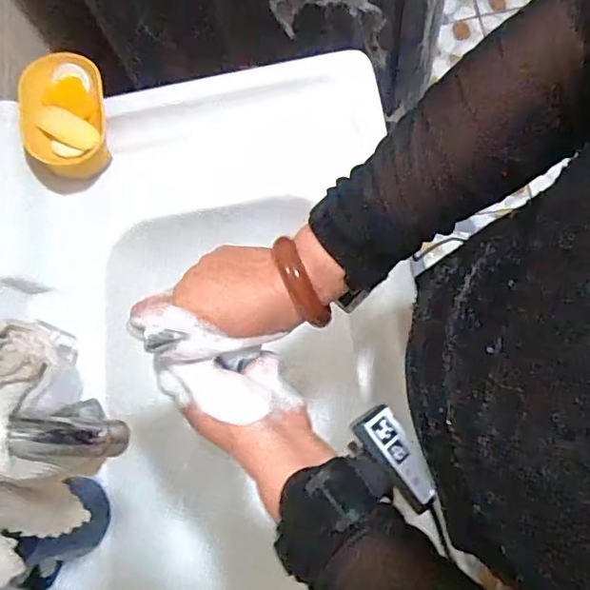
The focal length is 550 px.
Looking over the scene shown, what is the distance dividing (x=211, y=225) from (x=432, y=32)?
0.517 meters

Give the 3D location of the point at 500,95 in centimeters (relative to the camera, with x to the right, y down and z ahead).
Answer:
(11.3, -11.0, 30.1)

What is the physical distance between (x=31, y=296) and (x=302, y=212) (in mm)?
319

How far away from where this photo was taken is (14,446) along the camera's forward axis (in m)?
0.291

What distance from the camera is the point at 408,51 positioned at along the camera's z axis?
0.899 metres

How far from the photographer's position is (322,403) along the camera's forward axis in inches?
26.79

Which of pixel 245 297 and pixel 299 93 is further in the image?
pixel 299 93

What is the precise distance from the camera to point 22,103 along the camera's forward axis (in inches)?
24.85

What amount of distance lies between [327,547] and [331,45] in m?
0.742

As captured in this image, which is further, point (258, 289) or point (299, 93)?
point (299, 93)

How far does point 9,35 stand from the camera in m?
0.735

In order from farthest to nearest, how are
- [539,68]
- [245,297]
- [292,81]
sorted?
[292,81] → [245,297] → [539,68]

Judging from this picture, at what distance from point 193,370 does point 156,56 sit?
641mm

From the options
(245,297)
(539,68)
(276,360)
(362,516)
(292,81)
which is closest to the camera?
(539,68)

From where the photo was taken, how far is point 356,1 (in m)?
0.756

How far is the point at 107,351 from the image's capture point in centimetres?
63.2

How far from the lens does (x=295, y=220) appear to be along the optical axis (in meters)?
0.646

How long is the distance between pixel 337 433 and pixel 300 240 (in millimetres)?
369

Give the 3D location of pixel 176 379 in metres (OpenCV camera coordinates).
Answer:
(-0.085, 0.060, 0.391)

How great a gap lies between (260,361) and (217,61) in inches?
24.73

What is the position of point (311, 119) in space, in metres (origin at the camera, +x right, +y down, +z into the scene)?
(0.020, -0.212, 0.659)

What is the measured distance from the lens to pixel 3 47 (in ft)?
2.344

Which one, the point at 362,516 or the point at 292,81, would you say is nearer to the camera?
the point at 362,516
